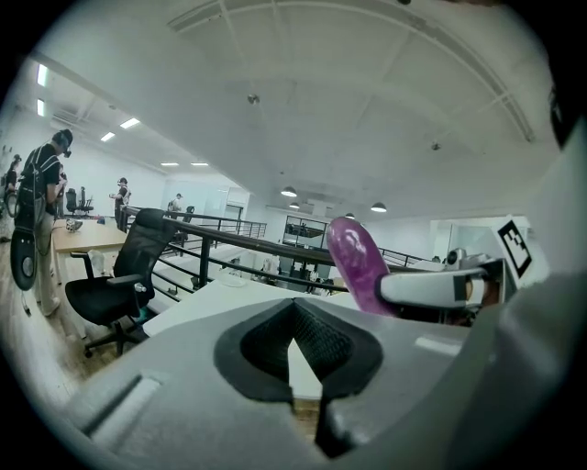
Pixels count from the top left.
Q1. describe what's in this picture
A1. A fisheye view from a gripper in a bright white office-like space, with a shiny purple elongated object near the jaws, a black office chair by a railing, and several people standing in the background.

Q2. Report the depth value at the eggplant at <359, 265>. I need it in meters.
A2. 0.12 metres

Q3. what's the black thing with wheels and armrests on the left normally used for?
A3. Sitting at a desk

